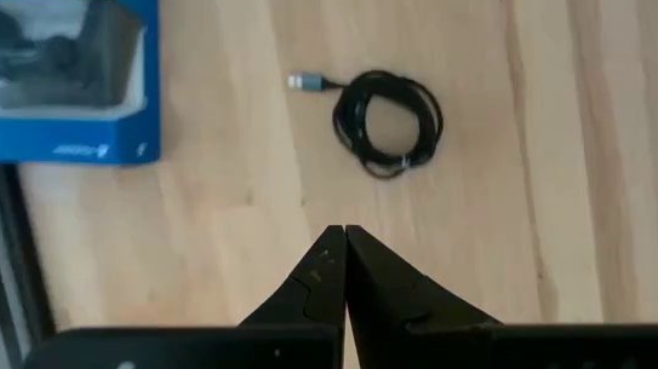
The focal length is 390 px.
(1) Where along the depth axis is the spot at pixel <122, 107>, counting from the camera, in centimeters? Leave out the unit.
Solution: 32.0
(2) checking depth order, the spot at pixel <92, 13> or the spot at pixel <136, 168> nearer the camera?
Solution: spot at pixel <92, 13>
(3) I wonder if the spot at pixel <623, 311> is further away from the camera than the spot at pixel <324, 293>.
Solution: Yes.
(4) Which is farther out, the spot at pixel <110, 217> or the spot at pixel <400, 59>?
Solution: spot at pixel <110, 217>
